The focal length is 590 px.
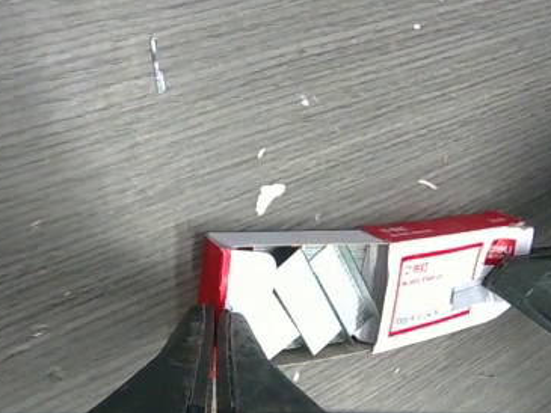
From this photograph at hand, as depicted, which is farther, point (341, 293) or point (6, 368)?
point (341, 293)

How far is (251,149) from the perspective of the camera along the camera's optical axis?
6.17 inches

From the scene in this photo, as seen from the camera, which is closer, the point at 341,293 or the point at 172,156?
the point at 172,156

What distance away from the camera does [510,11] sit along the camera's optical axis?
0.20 m

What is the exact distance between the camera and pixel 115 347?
0.480 ft

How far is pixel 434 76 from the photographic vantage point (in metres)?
0.19

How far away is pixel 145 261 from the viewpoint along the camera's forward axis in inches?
5.74

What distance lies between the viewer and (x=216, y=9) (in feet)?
0.46

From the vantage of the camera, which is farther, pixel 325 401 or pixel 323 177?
pixel 325 401

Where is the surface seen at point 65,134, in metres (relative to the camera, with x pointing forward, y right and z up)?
(0.126, -0.046, 0.016)

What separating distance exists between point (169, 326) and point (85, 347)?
0.02 meters

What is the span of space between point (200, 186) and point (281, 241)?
2.6 cm

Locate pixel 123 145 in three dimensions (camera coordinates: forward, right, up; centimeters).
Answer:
(13.5, -3.5, 1.4)

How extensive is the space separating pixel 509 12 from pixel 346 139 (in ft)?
0.25

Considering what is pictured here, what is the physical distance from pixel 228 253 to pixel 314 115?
0.157 ft

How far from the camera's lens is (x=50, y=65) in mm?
121

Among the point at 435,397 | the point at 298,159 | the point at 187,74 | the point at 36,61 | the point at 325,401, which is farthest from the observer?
the point at 435,397

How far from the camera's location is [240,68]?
0.488ft

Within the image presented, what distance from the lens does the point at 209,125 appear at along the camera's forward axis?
14.7 cm

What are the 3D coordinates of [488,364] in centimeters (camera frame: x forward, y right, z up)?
(25.7, 9.0, -6.8)

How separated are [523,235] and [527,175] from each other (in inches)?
1.23

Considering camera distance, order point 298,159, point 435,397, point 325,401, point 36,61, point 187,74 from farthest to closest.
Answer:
point 435,397
point 325,401
point 298,159
point 187,74
point 36,61
